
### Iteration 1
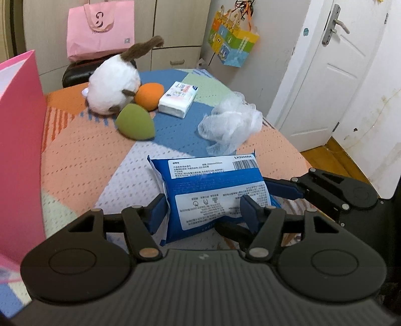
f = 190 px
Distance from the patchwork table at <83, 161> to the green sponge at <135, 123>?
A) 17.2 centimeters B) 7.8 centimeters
B
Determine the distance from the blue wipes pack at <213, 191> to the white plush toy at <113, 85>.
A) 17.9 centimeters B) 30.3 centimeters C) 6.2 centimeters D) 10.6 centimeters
A

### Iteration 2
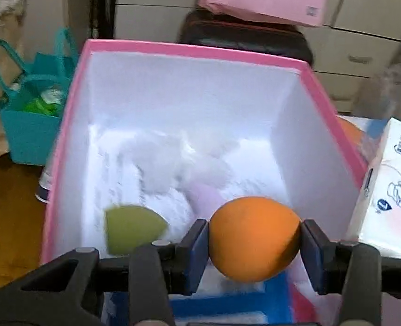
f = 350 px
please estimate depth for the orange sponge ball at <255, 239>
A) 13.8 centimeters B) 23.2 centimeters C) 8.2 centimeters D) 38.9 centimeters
A
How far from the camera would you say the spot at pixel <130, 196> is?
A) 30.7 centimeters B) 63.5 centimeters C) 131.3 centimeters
A
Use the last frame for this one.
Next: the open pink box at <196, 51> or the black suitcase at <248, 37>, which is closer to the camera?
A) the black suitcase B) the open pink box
B
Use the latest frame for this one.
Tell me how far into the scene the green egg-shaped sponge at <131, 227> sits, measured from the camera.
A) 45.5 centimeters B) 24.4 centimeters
B
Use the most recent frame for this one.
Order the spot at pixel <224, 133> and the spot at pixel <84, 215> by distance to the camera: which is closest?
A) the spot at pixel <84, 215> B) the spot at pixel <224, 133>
A
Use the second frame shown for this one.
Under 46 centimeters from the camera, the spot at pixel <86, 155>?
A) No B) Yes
B
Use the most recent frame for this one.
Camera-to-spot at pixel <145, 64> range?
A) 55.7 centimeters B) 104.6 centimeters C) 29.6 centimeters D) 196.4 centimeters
C
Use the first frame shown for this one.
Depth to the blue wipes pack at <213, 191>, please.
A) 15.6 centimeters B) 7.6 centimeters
A
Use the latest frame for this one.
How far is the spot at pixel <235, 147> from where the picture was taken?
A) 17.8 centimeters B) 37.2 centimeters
B
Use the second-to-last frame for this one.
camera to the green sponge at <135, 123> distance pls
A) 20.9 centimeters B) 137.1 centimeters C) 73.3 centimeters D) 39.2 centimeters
A
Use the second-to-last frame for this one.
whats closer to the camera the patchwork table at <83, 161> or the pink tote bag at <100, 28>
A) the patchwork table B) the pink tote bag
A
